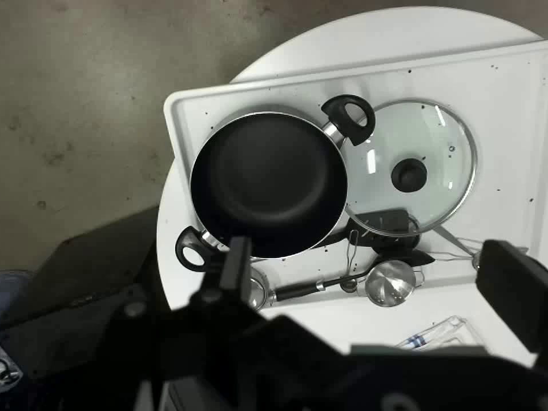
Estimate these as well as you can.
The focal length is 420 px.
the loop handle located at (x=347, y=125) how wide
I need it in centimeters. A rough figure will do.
Approximately 8 cm.
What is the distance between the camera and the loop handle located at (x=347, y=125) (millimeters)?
The camera is 599 mm from the loop handle located at (x=347, y=125).
